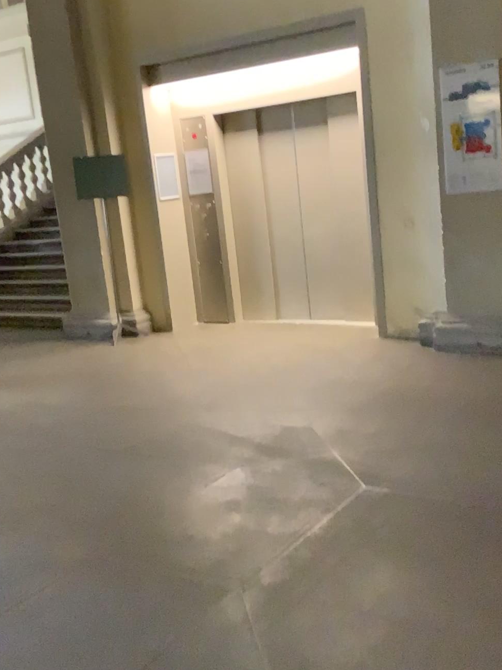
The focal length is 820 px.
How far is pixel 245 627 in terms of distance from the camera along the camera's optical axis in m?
2.77

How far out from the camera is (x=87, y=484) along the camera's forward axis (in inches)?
168

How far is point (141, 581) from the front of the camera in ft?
10.4

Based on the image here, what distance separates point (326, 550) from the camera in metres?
3.25

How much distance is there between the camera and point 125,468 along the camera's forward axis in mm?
4420

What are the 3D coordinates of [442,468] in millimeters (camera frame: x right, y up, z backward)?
(920, -645, -3957)

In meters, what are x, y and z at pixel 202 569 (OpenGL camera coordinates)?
(-0.19, -0.91, -3.21)

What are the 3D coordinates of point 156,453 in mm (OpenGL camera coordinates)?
(-526, -660, -4604)

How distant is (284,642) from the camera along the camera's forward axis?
2.65m

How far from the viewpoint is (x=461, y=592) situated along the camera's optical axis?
2.83 m

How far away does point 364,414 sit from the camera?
16.0 ft

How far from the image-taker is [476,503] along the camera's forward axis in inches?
139
